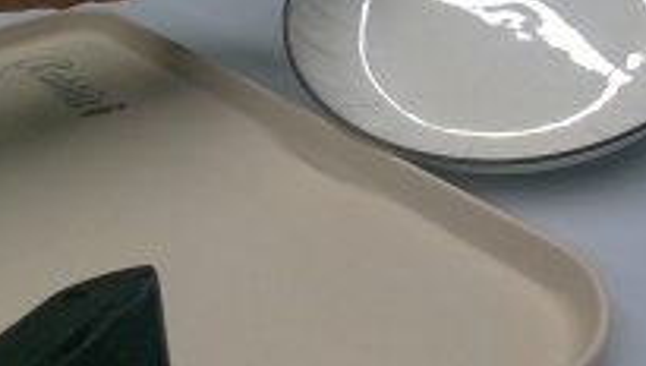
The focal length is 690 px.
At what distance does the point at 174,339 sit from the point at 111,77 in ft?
0.631

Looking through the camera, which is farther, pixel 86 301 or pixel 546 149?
pixel 546 149

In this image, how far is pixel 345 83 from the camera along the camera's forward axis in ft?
0.947

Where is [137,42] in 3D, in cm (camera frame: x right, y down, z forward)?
(-9.4, -7.2, 38.3)

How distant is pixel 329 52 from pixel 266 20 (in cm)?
11.9

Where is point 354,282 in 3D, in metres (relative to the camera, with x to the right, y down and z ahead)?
(0.010, 0.030, 0.205)

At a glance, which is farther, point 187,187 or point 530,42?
point 530,42

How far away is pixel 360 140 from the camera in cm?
25.2

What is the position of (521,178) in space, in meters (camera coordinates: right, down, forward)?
(0.072, -0.002, 0.242)

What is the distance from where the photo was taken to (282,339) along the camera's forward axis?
0.621ft

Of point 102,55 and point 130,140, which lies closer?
point 130,140

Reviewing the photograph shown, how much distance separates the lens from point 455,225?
214 mm

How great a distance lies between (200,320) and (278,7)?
26.1cm

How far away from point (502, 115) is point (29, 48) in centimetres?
26.6

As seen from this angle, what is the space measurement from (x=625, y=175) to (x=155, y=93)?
21.2 cm

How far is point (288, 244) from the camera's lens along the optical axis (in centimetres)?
22.5

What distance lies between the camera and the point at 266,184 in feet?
0.839

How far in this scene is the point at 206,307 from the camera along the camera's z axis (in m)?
0.205

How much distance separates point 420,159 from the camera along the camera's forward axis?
24.6cm

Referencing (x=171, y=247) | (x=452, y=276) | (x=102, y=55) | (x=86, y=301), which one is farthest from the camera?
(x=102, y=55)

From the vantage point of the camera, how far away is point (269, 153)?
0.904 ft

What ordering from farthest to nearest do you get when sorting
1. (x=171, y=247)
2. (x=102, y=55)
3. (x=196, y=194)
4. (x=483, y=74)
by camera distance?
1. (x=102, y=55)
2. (x=483, y=74)
3. (x=196, y=194)
4. (x=171, y=247)

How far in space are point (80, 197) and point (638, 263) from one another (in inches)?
7.70
